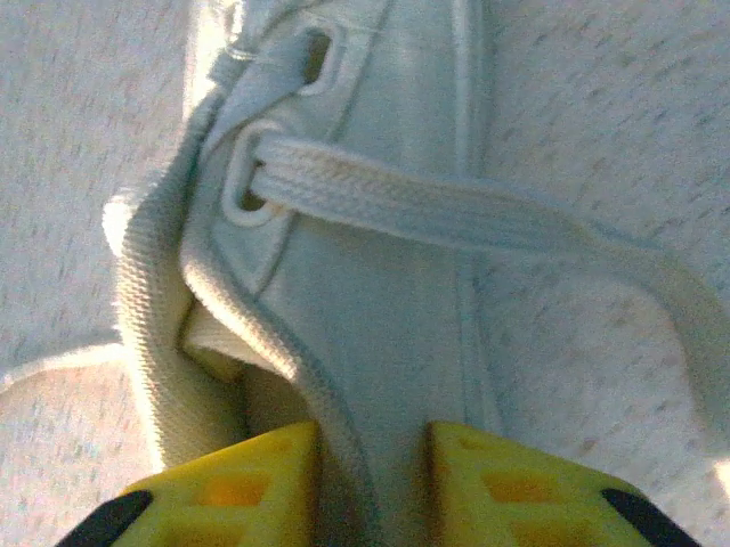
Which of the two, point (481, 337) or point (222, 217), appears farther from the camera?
point (481, 337)

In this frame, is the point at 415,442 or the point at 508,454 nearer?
the point at 508,454

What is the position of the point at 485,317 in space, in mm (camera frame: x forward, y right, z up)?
(142, 38, -13)

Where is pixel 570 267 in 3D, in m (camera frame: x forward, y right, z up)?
(0.136, 0.062, 0.003)

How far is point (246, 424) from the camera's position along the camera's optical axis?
0.105 meters

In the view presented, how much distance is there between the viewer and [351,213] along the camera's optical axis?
9.6cm

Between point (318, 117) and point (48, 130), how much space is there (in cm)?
18.1

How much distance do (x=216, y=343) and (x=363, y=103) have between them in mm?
71

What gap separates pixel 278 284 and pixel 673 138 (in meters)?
0.122

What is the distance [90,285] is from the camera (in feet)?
0.647

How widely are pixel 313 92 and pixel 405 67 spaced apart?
1.35 inches

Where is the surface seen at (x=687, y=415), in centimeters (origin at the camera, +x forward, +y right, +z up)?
(12.3, 8.9, -3.8)

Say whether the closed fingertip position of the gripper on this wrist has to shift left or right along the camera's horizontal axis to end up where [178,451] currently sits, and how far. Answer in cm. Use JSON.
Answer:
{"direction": "left", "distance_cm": 4.1}

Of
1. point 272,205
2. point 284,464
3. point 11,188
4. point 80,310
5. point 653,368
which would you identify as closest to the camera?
point 284,464

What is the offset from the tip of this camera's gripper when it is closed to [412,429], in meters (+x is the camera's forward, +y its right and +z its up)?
(0.003, 0.008, 0.002)

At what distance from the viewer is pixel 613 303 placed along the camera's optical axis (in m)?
0.131

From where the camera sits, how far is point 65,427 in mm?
196

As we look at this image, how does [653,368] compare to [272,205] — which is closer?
[272,205]

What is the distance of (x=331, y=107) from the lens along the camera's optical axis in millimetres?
110

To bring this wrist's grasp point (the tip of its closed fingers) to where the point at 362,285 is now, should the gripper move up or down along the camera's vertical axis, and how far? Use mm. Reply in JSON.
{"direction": "up", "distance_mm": 33}

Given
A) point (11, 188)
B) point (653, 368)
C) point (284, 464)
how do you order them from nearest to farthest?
point (284, 464)
point (653, 368)
point (11, 188)

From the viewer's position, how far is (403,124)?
0.123 metres

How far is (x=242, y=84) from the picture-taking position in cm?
10.5

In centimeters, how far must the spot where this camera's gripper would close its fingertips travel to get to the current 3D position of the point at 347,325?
2.5

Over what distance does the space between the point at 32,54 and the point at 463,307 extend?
0.246 metres

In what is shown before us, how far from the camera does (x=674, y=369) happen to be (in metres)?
0.125

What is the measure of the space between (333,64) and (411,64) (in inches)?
1.04
